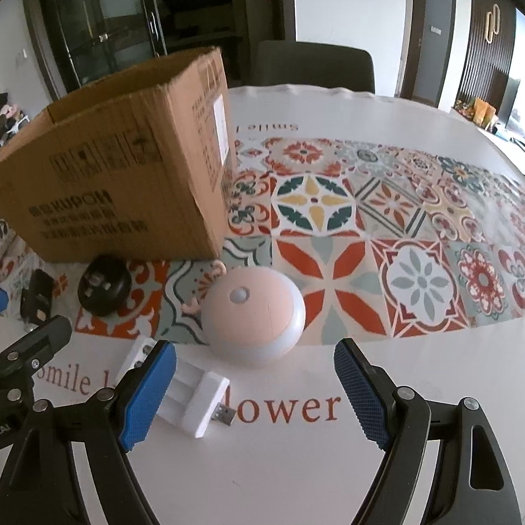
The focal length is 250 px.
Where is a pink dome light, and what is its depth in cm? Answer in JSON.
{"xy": [254, 316], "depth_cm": 15.3}
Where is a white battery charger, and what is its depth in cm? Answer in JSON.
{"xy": [185, 389], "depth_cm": 15.5}
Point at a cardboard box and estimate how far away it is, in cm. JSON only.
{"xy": [116, 179], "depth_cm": 13.4}
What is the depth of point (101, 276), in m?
0.185
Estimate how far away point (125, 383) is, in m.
0.079
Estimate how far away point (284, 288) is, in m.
0.165
